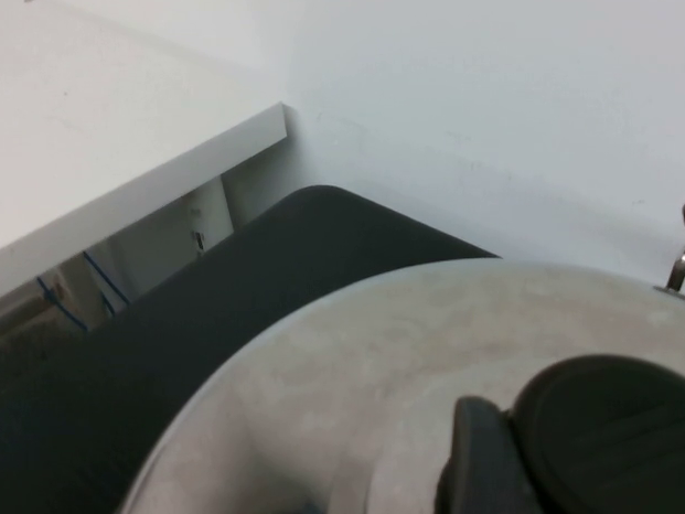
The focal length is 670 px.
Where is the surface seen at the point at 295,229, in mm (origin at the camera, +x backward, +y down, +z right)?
(-470, -19, -33)

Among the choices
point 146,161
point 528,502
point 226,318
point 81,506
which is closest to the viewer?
point 528,502

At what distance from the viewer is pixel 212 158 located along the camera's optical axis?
0.570 m

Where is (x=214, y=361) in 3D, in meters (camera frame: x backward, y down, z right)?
(-0.382, 0.060, -0.073)

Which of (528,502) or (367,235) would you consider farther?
(367,235)

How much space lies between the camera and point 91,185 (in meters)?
0.518

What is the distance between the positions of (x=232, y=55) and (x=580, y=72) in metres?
0.345

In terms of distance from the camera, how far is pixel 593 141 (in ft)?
1.318

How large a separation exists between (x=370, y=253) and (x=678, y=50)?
0.683ft

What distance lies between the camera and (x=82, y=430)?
0.352m

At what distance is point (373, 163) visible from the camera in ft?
1.817

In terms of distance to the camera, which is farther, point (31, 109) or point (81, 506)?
point (31, 109)

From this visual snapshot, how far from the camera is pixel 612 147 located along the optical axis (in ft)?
1.294

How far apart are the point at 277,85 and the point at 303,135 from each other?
4.8 centimetres

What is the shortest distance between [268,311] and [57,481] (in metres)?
0.146

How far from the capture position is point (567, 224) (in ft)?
1.449

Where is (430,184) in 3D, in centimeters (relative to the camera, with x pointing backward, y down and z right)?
(-51.5, -5.5, 6.8)

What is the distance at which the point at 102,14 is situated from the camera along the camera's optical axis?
2.541 ft

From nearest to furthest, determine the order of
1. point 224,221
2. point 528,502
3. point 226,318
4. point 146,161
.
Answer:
point 528,502
point 226,318
point 146,161
point 224,221

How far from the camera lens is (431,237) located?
451 mm

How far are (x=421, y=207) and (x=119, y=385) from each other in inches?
10.72

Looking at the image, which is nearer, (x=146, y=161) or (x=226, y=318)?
(x=226, y=318)

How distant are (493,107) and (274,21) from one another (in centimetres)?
21.7
